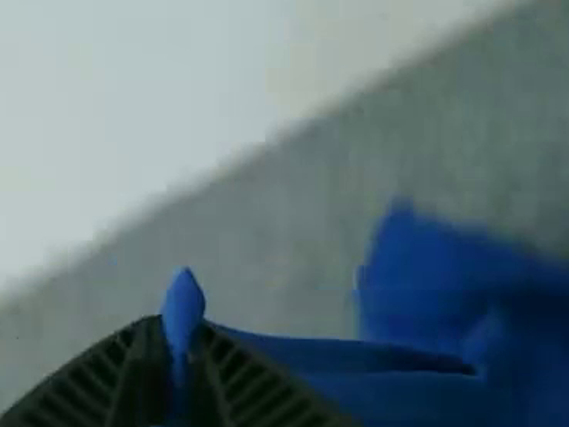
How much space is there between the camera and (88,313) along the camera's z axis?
1.711ft

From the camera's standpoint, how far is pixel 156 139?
20.32 inches

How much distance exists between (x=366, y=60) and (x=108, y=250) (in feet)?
0.817

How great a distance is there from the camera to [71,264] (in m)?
0.563

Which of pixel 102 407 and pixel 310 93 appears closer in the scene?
pixel 102 407

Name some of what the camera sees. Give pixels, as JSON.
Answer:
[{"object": "blue shirt", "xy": [525, 370]}]

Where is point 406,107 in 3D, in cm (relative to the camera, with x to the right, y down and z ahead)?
(8.7, -7.6, 51.3)

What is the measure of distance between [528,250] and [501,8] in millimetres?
201

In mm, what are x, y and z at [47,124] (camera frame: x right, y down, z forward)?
(-168, -64, 480)

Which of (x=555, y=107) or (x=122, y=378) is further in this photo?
(x=555, y=107)

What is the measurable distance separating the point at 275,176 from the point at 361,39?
0.381ft

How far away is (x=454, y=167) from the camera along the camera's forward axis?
0.466 metres

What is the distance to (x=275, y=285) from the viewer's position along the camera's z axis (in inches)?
18.39

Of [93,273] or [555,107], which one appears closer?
[555,107]

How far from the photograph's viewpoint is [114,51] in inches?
17.94

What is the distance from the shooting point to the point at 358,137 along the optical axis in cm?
51.5

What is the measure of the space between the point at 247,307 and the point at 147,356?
1.148ft

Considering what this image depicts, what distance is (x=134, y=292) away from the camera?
51.6cm
